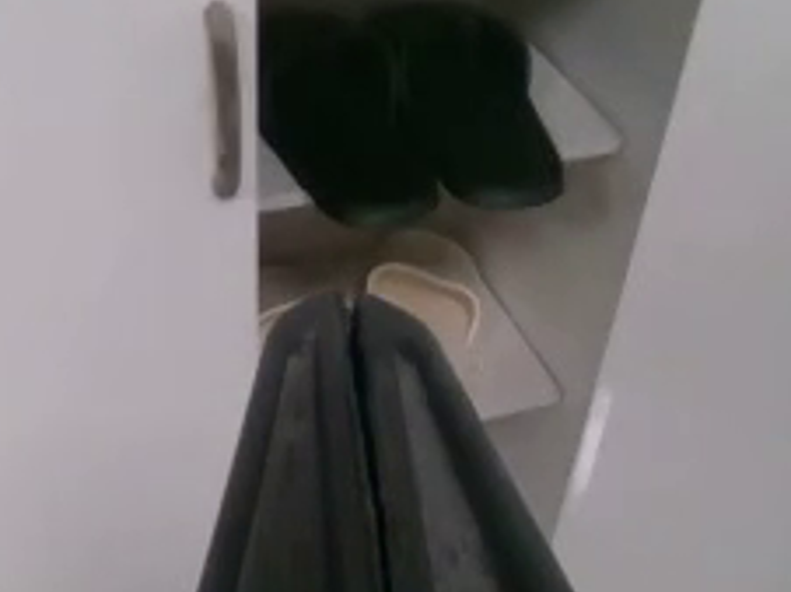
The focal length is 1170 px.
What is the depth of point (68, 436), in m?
0.588
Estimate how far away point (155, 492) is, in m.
0.634
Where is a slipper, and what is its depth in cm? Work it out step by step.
Pixel: (474, 131)
Endpoints: (397, 125), (525, 87)
Size in the image = √((525 - 397)² + (125 - 87)²) = 134 px
Real size ≈ 7.7 cm
Distance = focal length · real size / size in the image = 1170 · 7.7 / 134 = 67.2 cm
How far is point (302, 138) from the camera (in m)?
0.628
